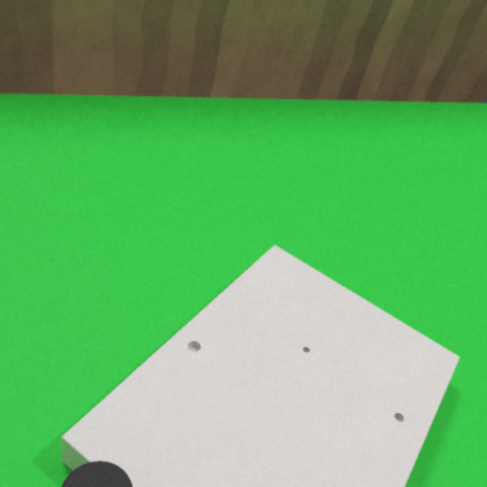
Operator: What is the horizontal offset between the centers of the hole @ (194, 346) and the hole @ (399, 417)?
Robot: Roughly 13.2 cm.
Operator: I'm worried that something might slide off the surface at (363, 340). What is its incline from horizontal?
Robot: Roughly 0 degrees.
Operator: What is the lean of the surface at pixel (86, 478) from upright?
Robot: Roughly 90 degrees.
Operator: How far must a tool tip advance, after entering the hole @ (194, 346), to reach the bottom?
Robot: Roughly 0.5 cm.
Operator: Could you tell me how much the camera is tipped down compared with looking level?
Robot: Roughly 40 degrees.
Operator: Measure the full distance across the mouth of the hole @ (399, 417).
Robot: Roughly 0.6 cm.
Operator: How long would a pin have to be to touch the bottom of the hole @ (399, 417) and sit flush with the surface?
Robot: Roughly 0.4 cm.
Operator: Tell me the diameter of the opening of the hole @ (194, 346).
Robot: Roughly 0.9 cm.
